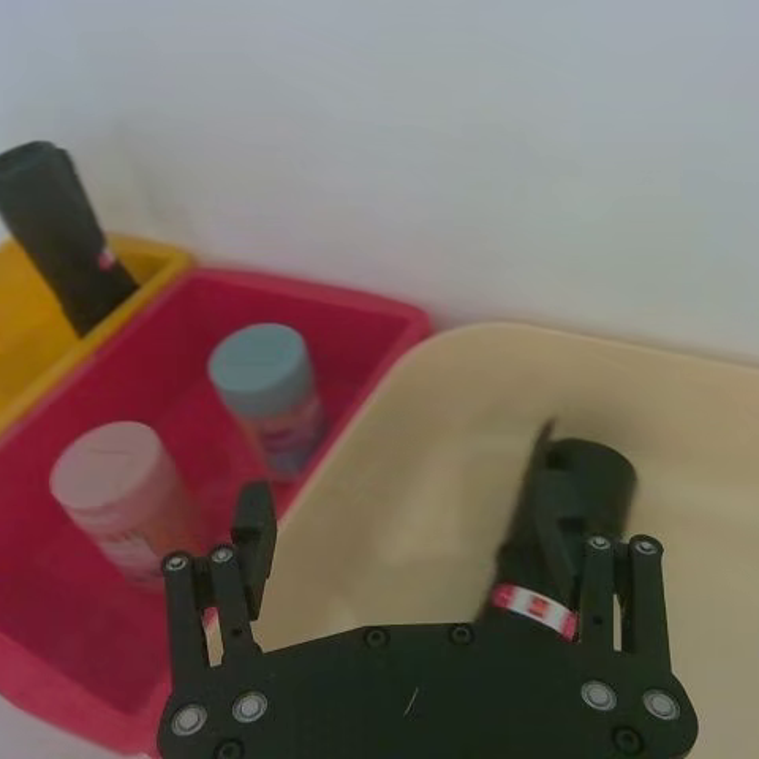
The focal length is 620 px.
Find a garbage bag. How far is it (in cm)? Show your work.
Pixel: (54, 222)
Endpoints: (27, 254), (93, 210)
Size in pixels = sqrt((93 - 27)^2 + (254 - 210)^2) = 79 px
Physical size ≈ 4.5 cm
Depth = focal length * physical size / size in pixels = 620 * 4.5 / 79 = 35.3 cm
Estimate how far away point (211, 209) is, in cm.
39.3
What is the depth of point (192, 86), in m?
0.33
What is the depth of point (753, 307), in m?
0.26
